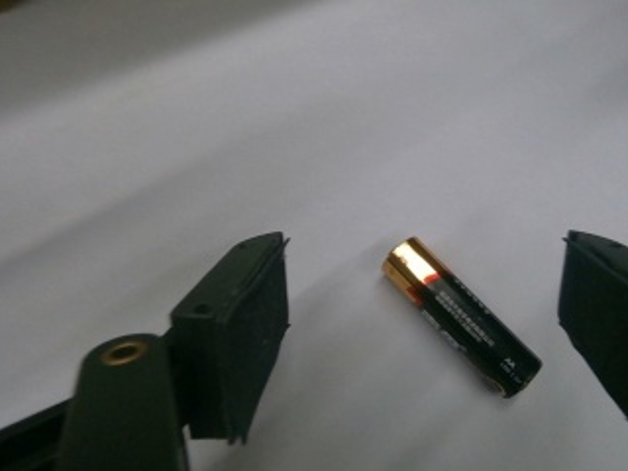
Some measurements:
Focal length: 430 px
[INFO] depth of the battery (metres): 0.116
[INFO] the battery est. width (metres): 0.014
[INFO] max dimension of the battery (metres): 0.051
